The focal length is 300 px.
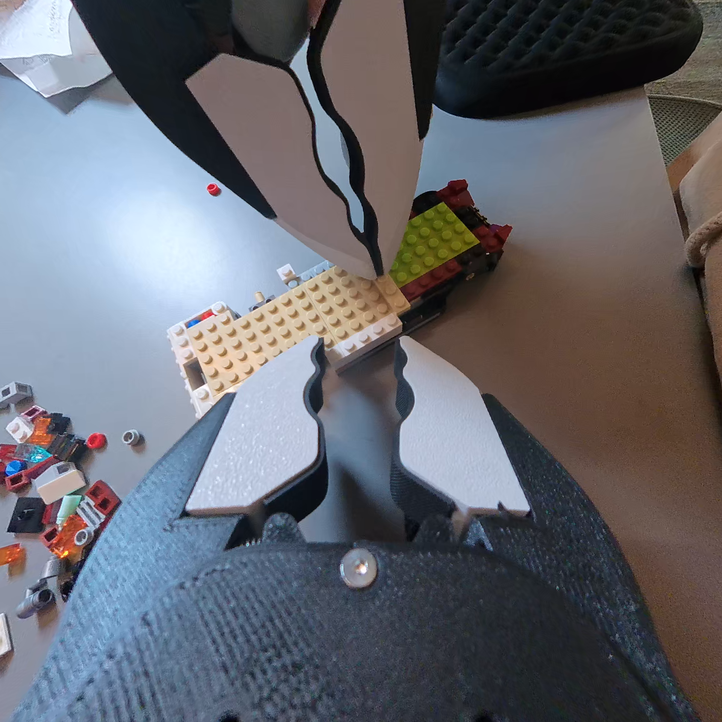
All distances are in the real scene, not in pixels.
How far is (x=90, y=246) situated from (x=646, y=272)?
0.347m

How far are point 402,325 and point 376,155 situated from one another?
77 millimetres

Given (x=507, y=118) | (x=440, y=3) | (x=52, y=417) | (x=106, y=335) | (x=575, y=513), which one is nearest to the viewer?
(x=575, y=513)

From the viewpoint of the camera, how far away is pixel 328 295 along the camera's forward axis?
0.515 feet

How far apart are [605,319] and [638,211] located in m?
0.076

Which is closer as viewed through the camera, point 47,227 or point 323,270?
point 323,270

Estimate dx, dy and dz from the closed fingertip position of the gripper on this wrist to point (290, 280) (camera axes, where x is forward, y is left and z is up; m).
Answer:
(0.021, 0.038, 0.035)

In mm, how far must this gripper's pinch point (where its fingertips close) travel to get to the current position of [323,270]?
50

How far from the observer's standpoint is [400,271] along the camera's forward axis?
15.4cm

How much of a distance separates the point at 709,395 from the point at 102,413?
0.308 meters

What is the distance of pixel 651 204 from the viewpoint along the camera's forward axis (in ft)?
0.578

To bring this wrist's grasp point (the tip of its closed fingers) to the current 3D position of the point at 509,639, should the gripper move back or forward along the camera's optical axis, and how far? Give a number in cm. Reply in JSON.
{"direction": "back", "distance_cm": 10.2}

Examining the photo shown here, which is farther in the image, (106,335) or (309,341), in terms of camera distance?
(106,335)

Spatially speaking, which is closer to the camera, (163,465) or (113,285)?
(163,465)

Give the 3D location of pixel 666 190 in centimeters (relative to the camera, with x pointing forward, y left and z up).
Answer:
(17.8, -17.9, 10.0)

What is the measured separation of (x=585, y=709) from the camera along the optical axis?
0.037 meters

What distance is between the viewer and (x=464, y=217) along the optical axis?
0.527 ft

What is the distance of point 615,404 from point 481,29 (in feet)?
0.867

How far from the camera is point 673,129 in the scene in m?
0.289

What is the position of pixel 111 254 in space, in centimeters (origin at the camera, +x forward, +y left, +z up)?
(20.7, 17.1, 7.3)

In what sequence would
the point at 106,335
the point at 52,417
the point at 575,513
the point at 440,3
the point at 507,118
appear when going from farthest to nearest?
the point at 507,118
the point at 106,335
the point at 52,417
the point at 440,3
the point at 575,513

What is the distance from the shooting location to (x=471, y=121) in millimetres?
212

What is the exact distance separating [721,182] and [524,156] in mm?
97

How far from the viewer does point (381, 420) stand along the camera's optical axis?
153mm

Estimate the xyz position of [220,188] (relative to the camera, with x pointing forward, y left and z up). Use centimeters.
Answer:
(21.7, 10.0, 12.4)

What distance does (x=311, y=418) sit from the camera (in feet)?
0.276

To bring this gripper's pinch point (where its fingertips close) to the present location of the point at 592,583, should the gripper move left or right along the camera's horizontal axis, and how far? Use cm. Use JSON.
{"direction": "right", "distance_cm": 4.0}
